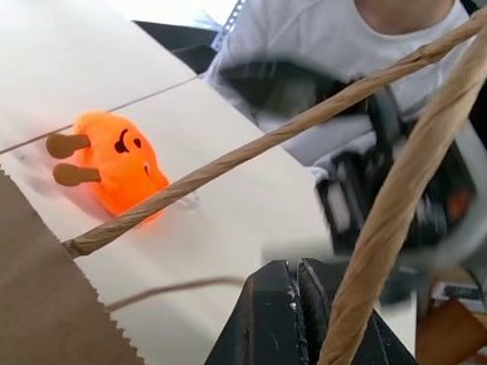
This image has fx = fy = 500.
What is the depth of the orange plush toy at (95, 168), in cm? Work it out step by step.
Actual size: about 7.0 cm
Endpoints: (67, 186), (145, 138)
Size in pixels = sqrt((145 - 67)^2 + (186 - 138)^2) = 92 px
Distance = focal length * actual size / size in pixels = 500 * 7.0 / 92 = 38.0 cm
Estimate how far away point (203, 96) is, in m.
0.650
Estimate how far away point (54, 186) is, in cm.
36.8
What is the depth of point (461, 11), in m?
0.759
